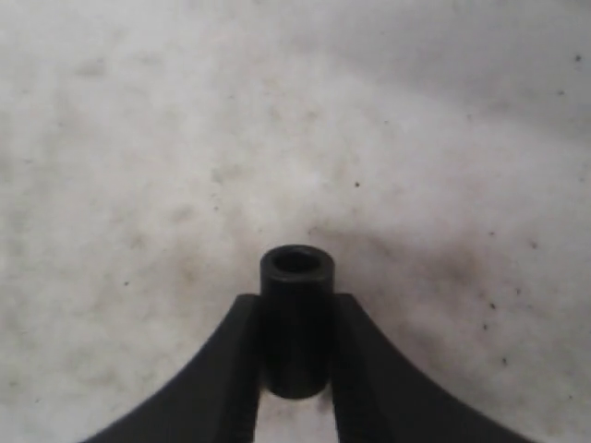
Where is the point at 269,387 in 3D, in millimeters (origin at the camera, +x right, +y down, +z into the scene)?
(-7, 47, 115)

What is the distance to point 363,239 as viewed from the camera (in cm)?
13.1

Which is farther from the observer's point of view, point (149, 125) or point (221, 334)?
point (149, 125)

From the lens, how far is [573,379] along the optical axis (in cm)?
13.6

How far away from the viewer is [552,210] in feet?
0.399

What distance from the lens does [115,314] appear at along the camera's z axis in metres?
0.149

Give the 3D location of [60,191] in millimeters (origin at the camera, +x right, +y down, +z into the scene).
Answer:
(-71, -3, 137)

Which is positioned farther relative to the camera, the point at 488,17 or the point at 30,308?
the point at 30,308

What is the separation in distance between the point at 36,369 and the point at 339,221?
120 mm

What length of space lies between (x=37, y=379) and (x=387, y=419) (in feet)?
0.479

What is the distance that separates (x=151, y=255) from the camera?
0.140 meters

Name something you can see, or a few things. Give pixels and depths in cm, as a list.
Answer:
- black sleeve (295, 318): 10.4 cm

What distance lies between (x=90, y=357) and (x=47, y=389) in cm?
2.4

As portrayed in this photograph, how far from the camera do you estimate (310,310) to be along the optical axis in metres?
0.103

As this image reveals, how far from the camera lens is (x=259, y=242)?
0.135m

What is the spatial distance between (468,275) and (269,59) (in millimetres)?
82

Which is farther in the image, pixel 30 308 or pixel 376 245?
pixel 30 308

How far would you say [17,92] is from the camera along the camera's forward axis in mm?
129
